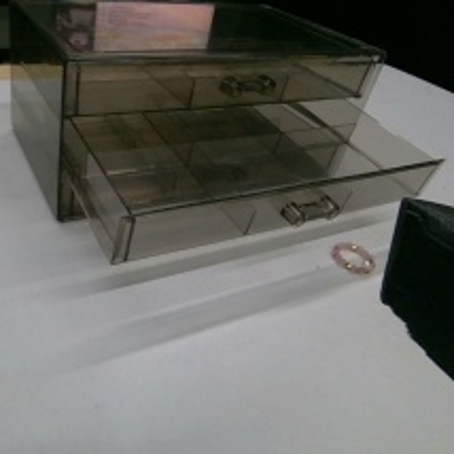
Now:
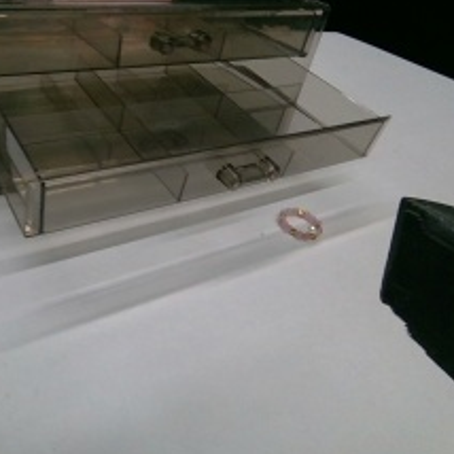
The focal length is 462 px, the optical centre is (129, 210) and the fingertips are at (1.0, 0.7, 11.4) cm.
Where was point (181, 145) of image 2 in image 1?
[240, 178]
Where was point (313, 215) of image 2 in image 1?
[366, 250]
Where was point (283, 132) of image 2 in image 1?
[338, 171]
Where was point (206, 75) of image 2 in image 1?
[267, 115]
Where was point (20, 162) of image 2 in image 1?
[107, 196]
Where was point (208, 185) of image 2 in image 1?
[273, 221]
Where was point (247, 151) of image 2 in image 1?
[309, 191]
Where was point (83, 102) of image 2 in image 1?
[156, 140]
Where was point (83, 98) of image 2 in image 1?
[156, 136]
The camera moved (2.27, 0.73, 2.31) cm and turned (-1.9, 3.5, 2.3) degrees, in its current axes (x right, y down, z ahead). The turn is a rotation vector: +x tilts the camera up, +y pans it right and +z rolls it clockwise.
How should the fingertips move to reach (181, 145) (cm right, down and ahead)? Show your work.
In image 1: (240, 178)
Lens distortion: small
Without the rotation = (240, 178) rotated by (1.9, -3.5, -2.3) degrees = (209, 159)
Parallax in x = 209 − 181 = 28 px
Pixels from centre = 209 − 129 = 80 px
Depth = (focal length × move right − pixels from centre × move ahead) / parallax = (462 × 2.27 − 80 × 2.31) / 28 = (1048.74 − 184.8) / 28 = 863.94 / 28 = 30.9 cm
Right of the camera = (x − centre x) × depth / focal length = (181 − 129) × 30.9 / 462 = 3.5 cm
Down from the camera = (y − centre y) × depth / focal length = (145 − 210) × 30.9 / 462 = -4.3 cm
Offset = (right, down, depth) − fingertips = (3.5, -4.3, 30.9) − (1.0, 0.7, 11.4) = (2.5, -5.0, 19.5) cm
Is that point where the fingertips would close? no
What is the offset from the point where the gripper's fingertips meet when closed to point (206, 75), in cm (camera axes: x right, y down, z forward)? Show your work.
In image 1: (267, 115)
Lens distortion: small
Without the rotation = (267, 115) rotated by (1.9, -3.5, -2.3) degrees = (234, 96)
Parallax in x = 234 − 206 = 28 px
Pixels from centre = 234 − 129 = 105 px
Depth = (focal length × move right − pixels from centre × move ahead) / parallax = (462 × 2.27 − 105 × 2.31) / 28 = (1048.74 − 242.55) / 28 = 806.19 / 28 = 28.8 cm
Right of the camera = (x − centre x) × depth / focal length = (206 − 129) × 28.8 / 462 = 4.8 cm
Down from the camera = (y − centre y) × depth / focal length = (75 − 210) × 28.8 / 462 = -8.4 cm
Offset = (right, down, depth) − fingertips = (4.8, -8.4, 28.8) − (1.0, 0.7, 11.4) = (3.8, -9.1, 17.4) cm
Is that point where the fingertips would close? no
